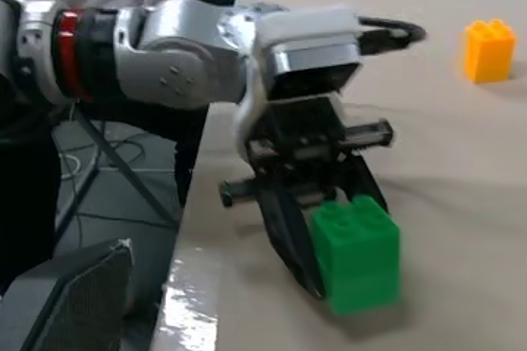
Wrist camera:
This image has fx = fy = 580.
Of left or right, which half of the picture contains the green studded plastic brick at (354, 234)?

right

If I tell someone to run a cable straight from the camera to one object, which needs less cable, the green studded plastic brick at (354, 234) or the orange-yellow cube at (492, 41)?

the green studded plastic brick

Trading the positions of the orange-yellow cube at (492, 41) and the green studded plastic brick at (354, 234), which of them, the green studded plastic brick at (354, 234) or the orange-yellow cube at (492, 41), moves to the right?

the green studded plastic brick

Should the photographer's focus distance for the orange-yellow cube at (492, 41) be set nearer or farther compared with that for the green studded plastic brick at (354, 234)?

farther

